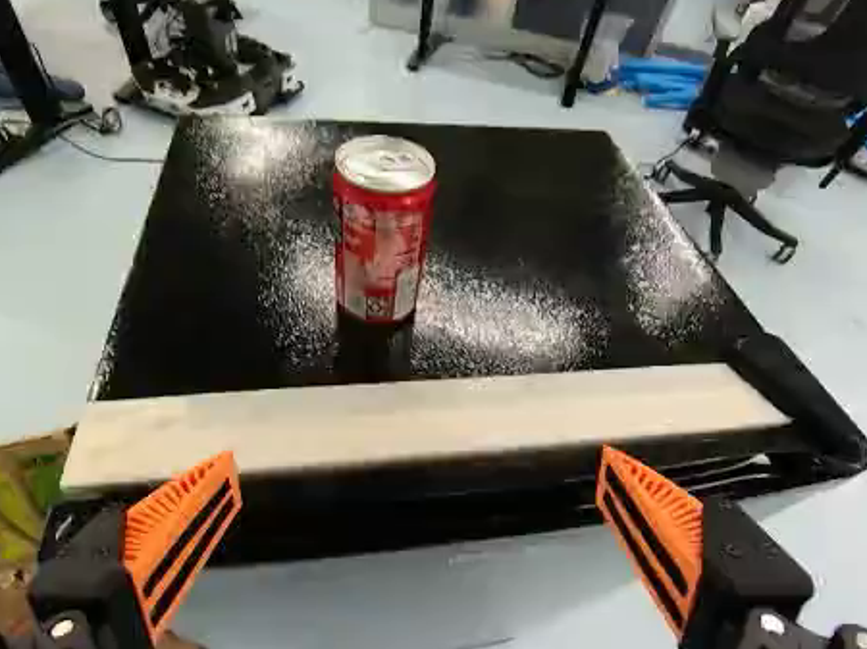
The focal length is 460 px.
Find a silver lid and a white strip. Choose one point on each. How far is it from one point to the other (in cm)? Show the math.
Silver lid: pixel (376, 160), depth ≈ 25.8 cm
White strip: pixel (289, 430), depth ≈ 25.8 cm
Difference across the image ≈ 15.9 cm
Depth difference = 25.8 - 25.8 = 0.0 cm
Distance = √(difference across the image² + depth difference²) = √(15.9² + 0.0²) = 15.9 cm
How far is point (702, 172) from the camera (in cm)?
217.8
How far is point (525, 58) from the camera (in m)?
2.74
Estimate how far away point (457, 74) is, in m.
2.58
